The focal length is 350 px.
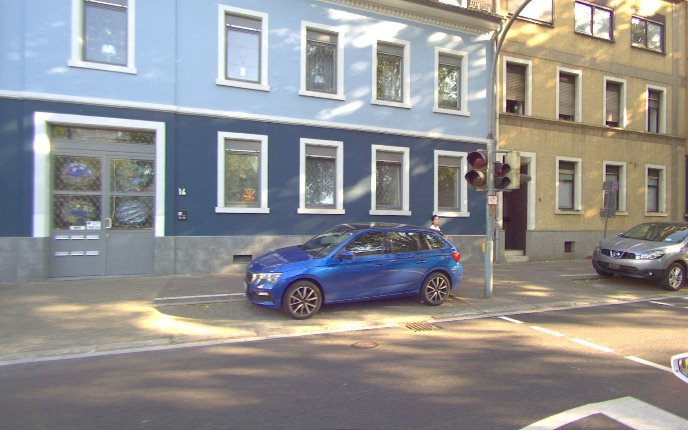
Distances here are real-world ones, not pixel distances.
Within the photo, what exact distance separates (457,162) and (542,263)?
14.0 ft

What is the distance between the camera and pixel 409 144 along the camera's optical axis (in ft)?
37.4

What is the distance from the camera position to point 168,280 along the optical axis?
8122 millimetres

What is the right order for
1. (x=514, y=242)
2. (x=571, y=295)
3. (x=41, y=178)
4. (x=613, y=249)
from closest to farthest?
(x=571, y=295)
(x=41, y=178)
(x=613, y=249)
(x=514, y=242)

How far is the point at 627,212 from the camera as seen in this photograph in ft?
48.7

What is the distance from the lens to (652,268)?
8.49 m

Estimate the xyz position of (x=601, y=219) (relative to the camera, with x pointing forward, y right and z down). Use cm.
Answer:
(1426, 1028, 8)

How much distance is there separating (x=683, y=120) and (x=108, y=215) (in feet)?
74.3

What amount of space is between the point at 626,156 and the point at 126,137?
1829cm

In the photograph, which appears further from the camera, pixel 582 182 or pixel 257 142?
pixel 582 182

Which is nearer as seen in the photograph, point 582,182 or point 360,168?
point 360,168

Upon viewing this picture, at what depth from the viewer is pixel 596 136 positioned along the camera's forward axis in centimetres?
1429

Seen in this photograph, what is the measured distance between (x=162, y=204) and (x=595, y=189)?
615 inches

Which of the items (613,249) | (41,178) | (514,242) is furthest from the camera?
(514,242)

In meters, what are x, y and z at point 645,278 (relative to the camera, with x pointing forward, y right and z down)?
(9.74, 8.24, 1.61)

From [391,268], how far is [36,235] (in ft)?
26.7

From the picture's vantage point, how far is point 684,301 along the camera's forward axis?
23.2 ft

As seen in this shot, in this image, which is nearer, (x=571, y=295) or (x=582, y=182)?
(x=571, y=295)

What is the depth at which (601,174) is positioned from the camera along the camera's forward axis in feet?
47.9

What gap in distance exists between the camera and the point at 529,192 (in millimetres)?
13108

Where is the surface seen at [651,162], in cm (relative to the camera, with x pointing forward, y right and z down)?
(1529, 1320, -228)

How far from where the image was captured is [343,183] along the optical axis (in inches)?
421

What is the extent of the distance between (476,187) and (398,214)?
163 inches
